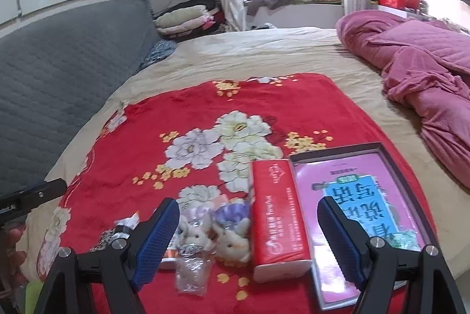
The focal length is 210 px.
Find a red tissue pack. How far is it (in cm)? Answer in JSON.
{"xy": [279, 218], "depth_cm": 26.3}
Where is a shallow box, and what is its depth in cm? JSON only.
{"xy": [351, 150], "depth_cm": 42.3}
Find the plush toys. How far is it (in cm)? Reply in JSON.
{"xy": [218, 232], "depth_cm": 30.0}
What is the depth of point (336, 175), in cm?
39.9
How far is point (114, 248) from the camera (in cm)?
6.6
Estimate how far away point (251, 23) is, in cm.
255.8
